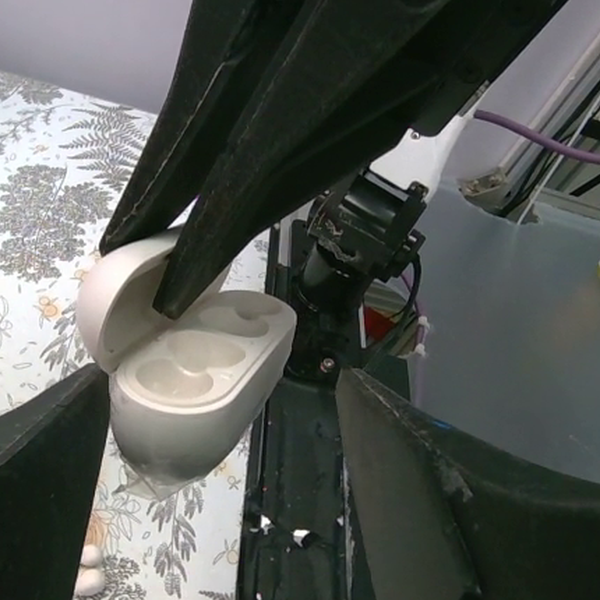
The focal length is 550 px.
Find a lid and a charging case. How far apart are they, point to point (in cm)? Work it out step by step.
Lid: pixel (117, 320), depth ≈ 10.4 cm
Charging case: pixel (191, 377), depth ≈ 10.8 cm
Offset in the image plane ≈ 1.8 cm
Depth offset = 10.8 − 10.4 = 0.4 cm
Distance = √(offset in the image plane² + depth offset²) = √(1.8² + 0.4²) = 1.8 cm
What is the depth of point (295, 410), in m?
0.442
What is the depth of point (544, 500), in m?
0.058
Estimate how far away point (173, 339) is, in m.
0.119
